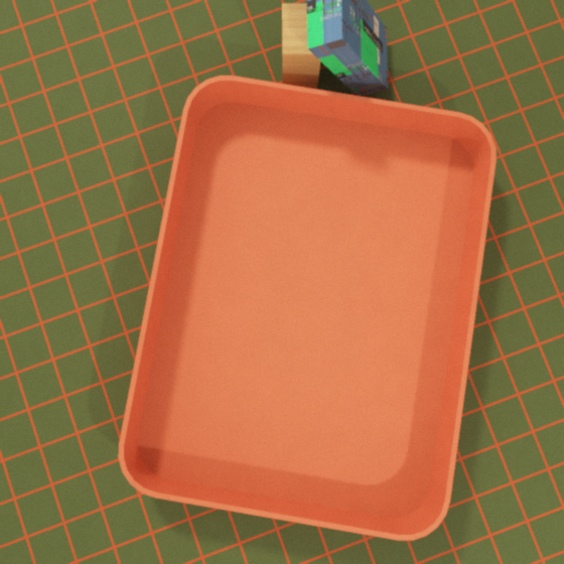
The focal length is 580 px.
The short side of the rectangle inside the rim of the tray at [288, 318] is 0.27 m.
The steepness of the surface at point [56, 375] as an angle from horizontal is 0°.
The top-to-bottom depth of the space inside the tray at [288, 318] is 0.05 m.
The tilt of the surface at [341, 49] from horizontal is 90°.
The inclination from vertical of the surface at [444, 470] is 1°.
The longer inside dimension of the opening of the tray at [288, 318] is 0.37 m.
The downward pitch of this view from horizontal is 84°.
